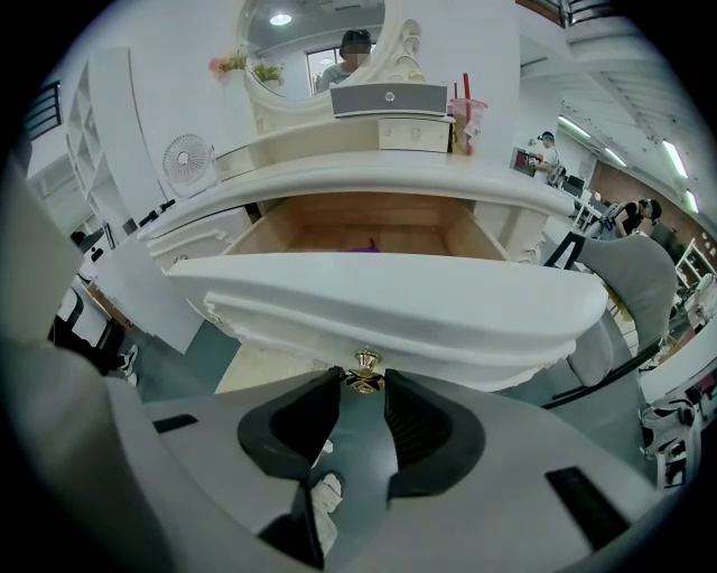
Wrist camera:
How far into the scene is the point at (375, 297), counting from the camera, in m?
0.096 metres.
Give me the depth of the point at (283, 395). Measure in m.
0.068 metres.
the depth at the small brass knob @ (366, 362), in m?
0.108 metres.
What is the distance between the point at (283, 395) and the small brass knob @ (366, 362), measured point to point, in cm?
5.7 centimetres.
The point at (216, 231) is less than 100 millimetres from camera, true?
No.
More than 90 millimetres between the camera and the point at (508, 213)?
Yes.
